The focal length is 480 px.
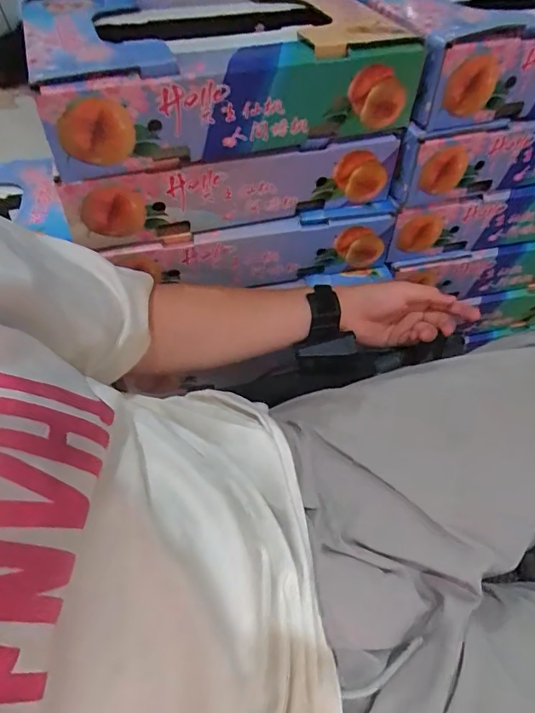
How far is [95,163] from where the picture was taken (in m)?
0.491

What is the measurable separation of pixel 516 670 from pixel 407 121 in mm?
569

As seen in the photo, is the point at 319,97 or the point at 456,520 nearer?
the point at 456,520

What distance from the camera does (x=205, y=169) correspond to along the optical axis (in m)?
0.544

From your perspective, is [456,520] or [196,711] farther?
[456,520]

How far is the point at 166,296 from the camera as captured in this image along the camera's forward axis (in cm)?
51.9

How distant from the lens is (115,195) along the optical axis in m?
0.538

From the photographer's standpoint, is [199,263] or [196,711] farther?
[199,263]

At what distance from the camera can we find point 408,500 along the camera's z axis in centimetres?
41.4

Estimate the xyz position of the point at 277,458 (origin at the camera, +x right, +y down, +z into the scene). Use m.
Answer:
(0.009, 0.088, 0.417)

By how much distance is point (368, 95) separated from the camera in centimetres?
55.1

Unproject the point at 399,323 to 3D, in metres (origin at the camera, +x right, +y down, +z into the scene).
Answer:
(0.160, -0.041, 0.574)

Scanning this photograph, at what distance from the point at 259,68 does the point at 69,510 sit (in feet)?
1.509

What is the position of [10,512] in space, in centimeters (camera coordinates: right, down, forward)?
(-11.8, 7.1, 22.3)

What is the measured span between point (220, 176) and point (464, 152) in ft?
1.036

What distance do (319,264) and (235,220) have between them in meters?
0.137

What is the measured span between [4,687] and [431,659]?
285 millimetres

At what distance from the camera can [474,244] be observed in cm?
72.1

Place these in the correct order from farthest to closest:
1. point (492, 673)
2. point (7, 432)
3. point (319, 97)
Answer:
point (319, 97)
point (492, 673)
point (7, 432)

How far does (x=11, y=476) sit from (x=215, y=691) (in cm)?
16.1

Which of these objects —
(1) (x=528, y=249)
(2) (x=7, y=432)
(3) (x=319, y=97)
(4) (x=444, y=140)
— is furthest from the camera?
(1) (x=528, y=249)

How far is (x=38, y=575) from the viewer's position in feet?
0.741

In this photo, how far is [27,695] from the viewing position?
0.212 m
